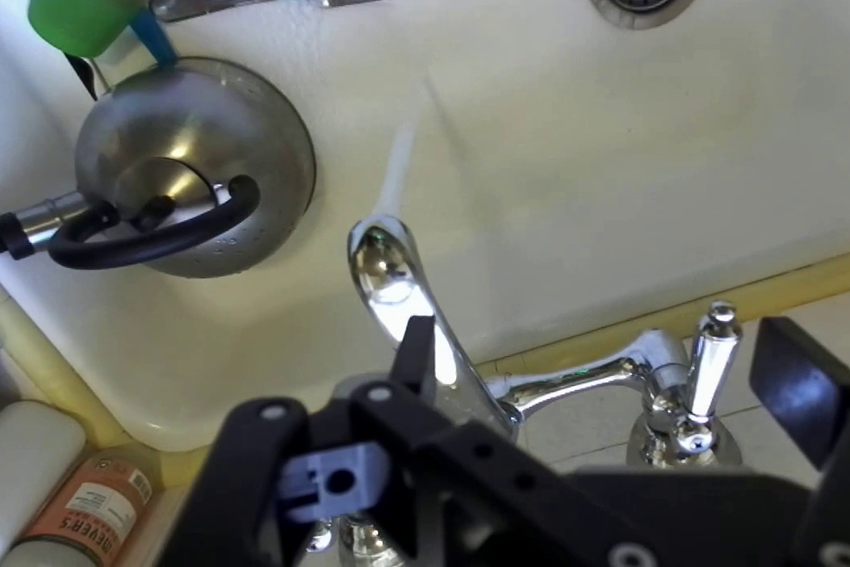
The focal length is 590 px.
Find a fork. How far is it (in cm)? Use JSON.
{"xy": [178, 10], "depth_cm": 52.2}
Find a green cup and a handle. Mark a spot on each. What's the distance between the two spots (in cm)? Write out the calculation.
Green cup: pixel (81, 14), depth: about 47.3 cm
Handle: pixel (720, 331), depth: about 26.1 cm
Offset across the image: about 48.3 cm
Depth offset = 47.3 - 26.1 = 21.2 cm
Total distance = sqrt(offset across the image^2 + depth offset^2) = sqrt(48.3^2 + 21.2^2) = 52.7 cm
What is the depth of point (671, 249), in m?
0.53
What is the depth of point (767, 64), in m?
0.55
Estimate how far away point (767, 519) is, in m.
0.09
